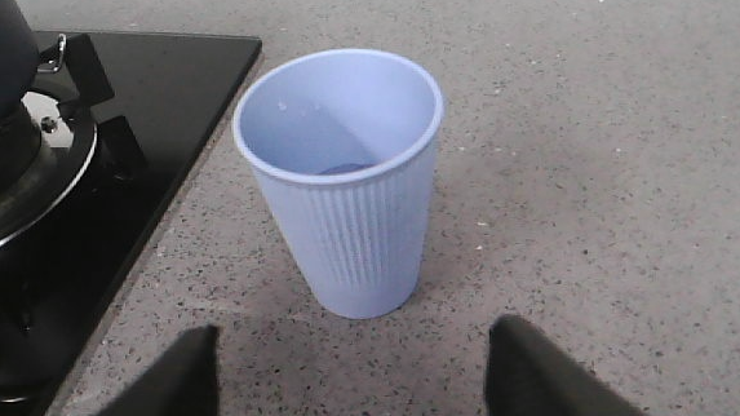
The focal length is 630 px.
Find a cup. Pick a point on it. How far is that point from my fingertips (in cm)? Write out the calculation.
Where the fingertips would meet: at (358, 367), depth ≈ 11.7 cm
Cup: at (337, 128), depth ≈ 28.5 cm
Ahead = object depth − fingertip depth = 28.5 − 11.7 = 16.8 cm
Right of the fingertips ≈ -0.8 cm
Down from the fingertips ≈ -6.2 cm
Distance = √(ahead² + right² + down²) = √(16.8² + (-0.8)² + (-6.2)²) = 17.9 cm
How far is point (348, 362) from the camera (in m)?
0.287
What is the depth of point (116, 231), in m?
0.355
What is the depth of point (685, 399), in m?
0.259
